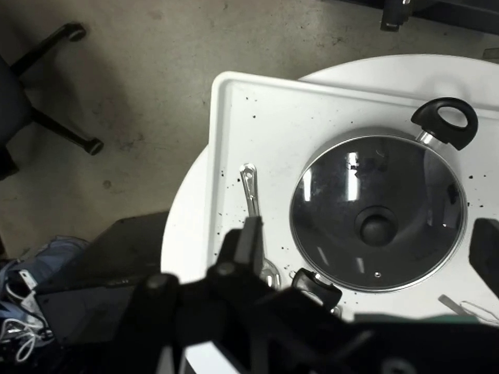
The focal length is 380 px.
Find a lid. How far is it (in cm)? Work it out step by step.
Position in the image: (379, 201)
Edges: (304, 256), (450, 170)
Apparent size = √((450 − 304)² + (256 − 170)²) = 169 px
Physical size ≈ 25.5 cm
Depth = focal length × physical size / apparent size = 380 × 25.5 / 169 = 57.3 cm
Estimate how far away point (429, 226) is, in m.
0.54
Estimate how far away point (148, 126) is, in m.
1.69
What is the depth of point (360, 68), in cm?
60.1
